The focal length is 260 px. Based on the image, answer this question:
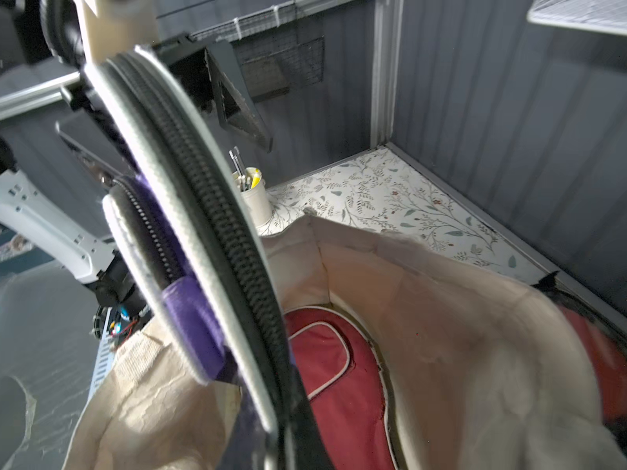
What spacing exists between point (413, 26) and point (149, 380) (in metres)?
0.81

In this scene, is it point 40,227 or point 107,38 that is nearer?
point 107,38

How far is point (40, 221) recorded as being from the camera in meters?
0.35

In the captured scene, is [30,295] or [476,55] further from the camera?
[30,295]

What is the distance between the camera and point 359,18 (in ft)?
2.16

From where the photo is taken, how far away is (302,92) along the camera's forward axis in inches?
27.87

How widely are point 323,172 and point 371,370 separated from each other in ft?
1.79

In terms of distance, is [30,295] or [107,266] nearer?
[107,266]

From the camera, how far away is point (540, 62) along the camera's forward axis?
0.44 metres

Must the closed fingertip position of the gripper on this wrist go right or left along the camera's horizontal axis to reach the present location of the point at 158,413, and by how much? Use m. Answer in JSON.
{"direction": "left", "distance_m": 0.142}

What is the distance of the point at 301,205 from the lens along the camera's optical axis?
712 mm

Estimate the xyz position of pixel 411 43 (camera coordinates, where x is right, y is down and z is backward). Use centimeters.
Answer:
(22.8, -42.9, -66.5)

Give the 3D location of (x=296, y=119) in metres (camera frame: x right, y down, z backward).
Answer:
(-0.056, -0.306, -0.744)

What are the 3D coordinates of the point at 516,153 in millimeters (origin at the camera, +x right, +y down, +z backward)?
(357, -136, -524)

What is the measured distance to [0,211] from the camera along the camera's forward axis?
1.034 ft

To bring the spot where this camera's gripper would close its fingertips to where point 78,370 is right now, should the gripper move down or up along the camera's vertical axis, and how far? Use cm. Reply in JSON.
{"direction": "down", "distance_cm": 20.3}

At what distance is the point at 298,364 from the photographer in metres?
0.39

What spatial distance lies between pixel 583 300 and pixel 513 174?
217 millimetres

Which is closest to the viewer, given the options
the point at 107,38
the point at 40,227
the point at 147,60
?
the point at 147,60

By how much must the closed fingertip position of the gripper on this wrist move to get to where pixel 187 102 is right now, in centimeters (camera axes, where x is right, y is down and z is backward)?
(-2.0, -8.1, 3.2)

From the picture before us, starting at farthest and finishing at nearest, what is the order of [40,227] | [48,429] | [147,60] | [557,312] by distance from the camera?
[48,429] > [40,227] > [557,312] > [147,60]

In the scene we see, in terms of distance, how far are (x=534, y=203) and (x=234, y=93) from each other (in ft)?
1.85

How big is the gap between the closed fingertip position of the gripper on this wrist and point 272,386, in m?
0.04

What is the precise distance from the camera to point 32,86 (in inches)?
18.52

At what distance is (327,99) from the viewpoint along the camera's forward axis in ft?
2.45

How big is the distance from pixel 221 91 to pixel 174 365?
0.24 m

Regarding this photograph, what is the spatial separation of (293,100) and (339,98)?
0.450 feet
